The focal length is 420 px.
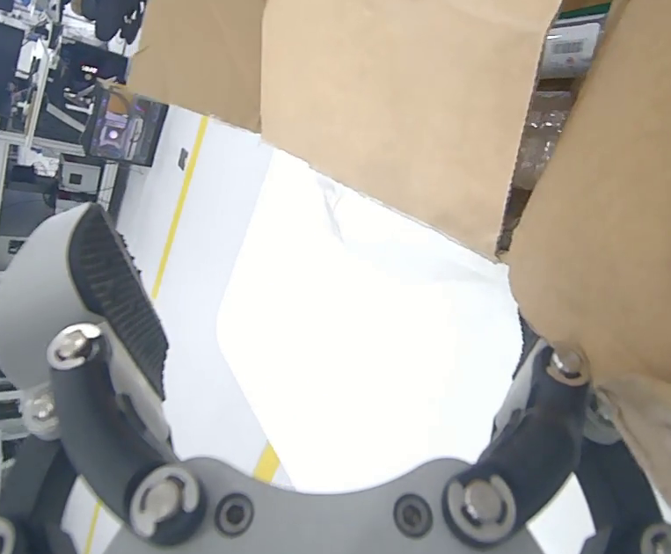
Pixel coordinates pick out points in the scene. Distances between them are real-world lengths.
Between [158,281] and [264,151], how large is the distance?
136.0 centimetres

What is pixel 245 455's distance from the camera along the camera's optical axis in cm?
186.9

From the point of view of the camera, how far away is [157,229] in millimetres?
2829

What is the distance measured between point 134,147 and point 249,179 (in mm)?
1382

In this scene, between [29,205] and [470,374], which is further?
[29,205]

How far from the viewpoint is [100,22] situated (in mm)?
2732

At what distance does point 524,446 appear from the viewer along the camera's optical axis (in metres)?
0.075

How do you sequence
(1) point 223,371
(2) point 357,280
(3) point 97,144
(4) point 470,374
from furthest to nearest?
(3) point 97,144 → (1) point 223,371 → (2) point 357,280 → (4) point 470,374

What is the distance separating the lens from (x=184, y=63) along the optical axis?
10.57 inches

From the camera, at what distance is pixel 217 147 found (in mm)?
2222

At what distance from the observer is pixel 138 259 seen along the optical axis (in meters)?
3.097

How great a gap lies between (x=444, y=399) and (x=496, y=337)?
78 millimetres

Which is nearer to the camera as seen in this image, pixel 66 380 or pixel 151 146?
pixel 66 380

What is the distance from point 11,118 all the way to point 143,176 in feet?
3.120

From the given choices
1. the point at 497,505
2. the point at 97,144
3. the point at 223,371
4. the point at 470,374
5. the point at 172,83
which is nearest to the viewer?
the point at 497,505

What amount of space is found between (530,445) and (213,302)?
2.173 m

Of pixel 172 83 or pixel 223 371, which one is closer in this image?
pixel 172 83

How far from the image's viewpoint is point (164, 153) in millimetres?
2832

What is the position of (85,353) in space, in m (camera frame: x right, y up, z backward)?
(-0.046, -0.014, -0.077)

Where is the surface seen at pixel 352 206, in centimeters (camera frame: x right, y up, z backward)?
(2.0, 8.3, -49.2)

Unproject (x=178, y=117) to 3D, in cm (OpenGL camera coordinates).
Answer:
(-104.2, 105.3, -265.0)

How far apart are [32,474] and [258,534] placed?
0.148ft

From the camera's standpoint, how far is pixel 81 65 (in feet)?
10.914
